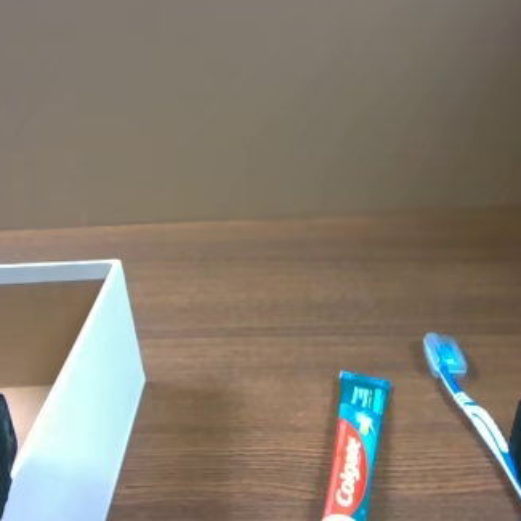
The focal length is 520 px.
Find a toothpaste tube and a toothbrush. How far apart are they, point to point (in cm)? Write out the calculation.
Toothpaste tube: pixel (364, 390), depth ≈ 34.7 cm
Toothbrush: pixel (446, 359), depth ≈ 37.2 cm
Offset in the image plane ≈ 6.4 cm
Depth offset = 37.2 − 34.7 = 2.5 cm
Distance = √(offset in the image plane² + depth offset²) = √(6.4² + 2.5²) = 6.9 cm
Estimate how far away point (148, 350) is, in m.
0.410
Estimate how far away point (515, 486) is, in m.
0.289
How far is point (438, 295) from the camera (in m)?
0.463
